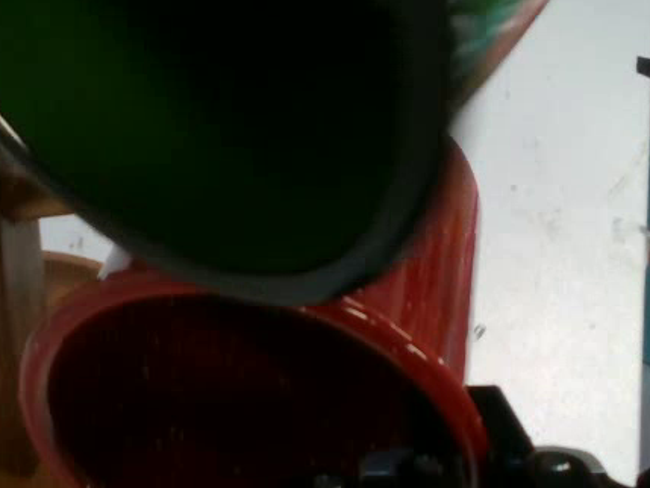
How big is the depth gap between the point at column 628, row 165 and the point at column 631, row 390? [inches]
3.2 in.
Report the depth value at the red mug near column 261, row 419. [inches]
8.6 in.
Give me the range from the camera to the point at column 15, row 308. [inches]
9.0 in.
